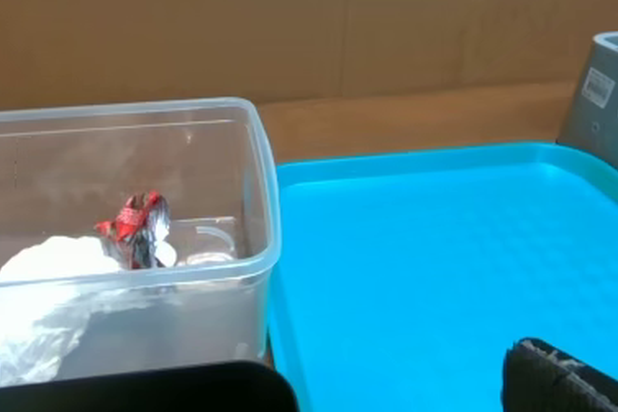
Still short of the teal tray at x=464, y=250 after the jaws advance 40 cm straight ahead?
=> No
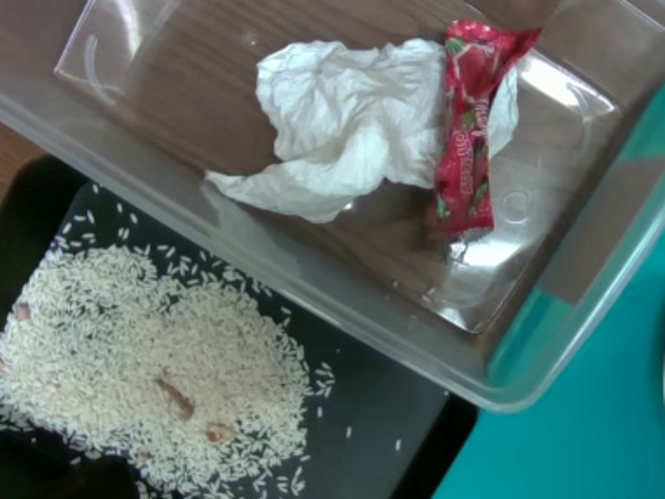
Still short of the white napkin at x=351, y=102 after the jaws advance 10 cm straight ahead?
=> Yes
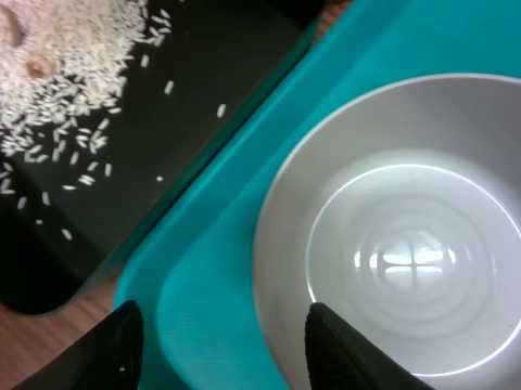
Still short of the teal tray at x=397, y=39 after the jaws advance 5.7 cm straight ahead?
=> Yes
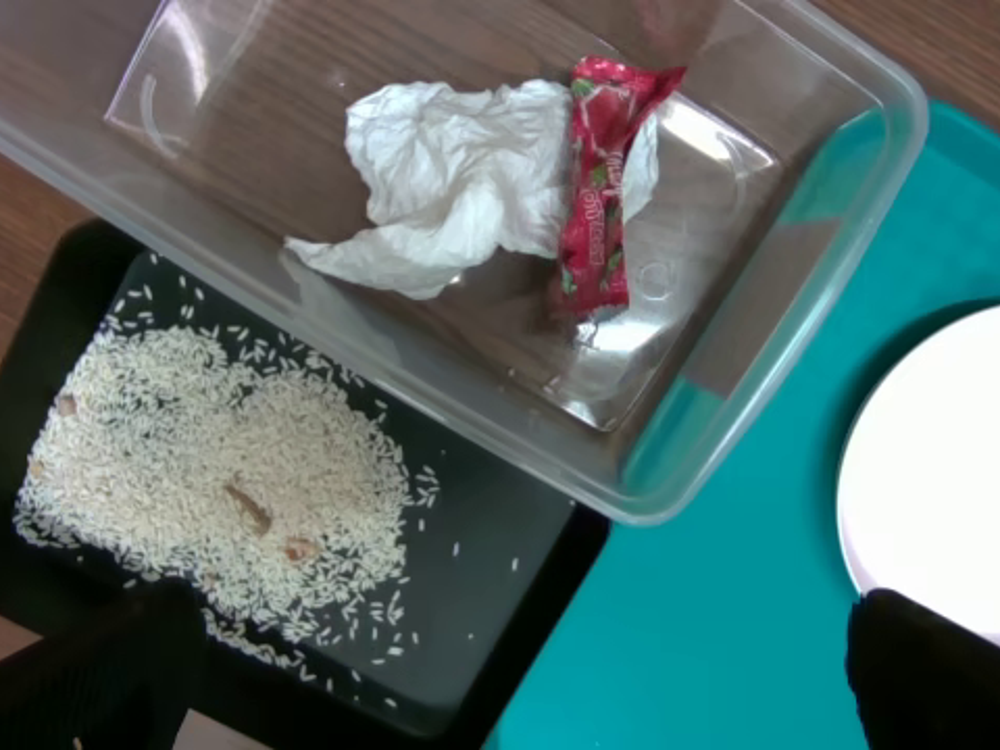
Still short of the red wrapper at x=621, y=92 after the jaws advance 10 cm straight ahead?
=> Yes
